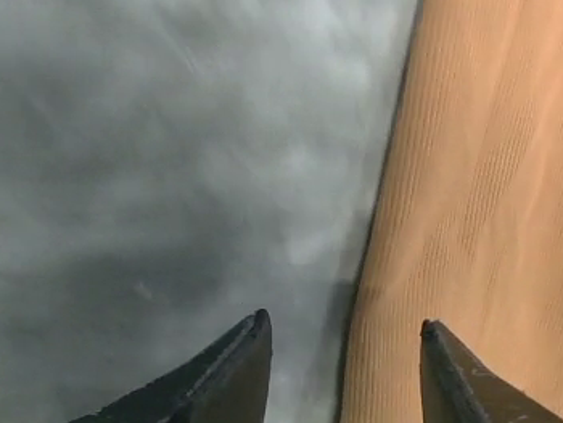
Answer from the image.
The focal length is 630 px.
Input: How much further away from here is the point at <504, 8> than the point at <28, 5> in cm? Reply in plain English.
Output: The distance from the camera to the point at <504, 8> minus the distance to the point at <28, 5> comes out to 4.0 cm.
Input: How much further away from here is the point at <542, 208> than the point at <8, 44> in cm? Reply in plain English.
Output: The distance from the camera to the point at <542, 208> minus the distance to the point at <8, 44> comes out to 7.7 cm.
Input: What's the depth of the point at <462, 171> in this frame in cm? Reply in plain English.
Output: Relative to the camera, the point at <462, 171> sits at a depth of 16.6 cm.
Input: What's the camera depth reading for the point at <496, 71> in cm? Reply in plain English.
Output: Measured from the camera, the point at <496, 71> is 16.3 cm away.
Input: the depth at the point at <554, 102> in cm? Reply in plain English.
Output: The point at <554, 102> is at a depth of 17.8 cm.
